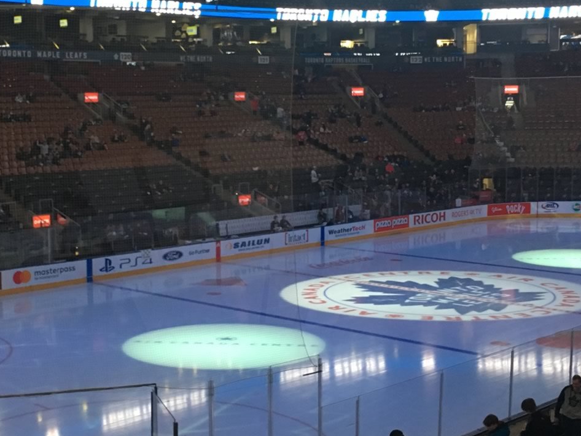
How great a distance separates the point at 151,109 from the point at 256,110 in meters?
4.92

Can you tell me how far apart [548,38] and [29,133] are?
33048mm

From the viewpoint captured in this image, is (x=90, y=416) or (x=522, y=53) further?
(x=522, y=53)

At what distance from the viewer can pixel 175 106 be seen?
97.6 ft

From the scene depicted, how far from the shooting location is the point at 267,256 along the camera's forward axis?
31.6 m

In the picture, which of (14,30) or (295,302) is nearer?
(295,302)

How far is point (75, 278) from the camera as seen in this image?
1050 inches

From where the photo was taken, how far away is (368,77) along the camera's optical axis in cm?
4802

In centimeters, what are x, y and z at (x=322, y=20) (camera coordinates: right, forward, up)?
(135, 4381, 855)

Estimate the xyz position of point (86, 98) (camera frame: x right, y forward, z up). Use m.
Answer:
(-6.29, 30.82, 3.70)

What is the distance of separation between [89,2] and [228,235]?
1024 cm

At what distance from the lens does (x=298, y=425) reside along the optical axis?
37.6 feet

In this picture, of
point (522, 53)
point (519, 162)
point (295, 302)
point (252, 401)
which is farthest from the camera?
point (522, 53)

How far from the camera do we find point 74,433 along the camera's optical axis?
12.5 m

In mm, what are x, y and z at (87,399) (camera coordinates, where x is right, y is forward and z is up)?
(-2583, 12675, -2304)

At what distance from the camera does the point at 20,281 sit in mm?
25431

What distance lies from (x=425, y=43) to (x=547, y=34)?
6.61 m

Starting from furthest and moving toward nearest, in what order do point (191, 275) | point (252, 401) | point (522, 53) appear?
1. point (522, 53)
2. point (191, 275)
3. point (252, 401)

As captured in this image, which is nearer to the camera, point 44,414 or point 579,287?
point 44,414

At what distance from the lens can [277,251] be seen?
1278 inches

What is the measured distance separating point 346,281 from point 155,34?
18.2 m

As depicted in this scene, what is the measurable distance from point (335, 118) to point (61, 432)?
2929cm

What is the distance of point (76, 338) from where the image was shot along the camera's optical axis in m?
19.8
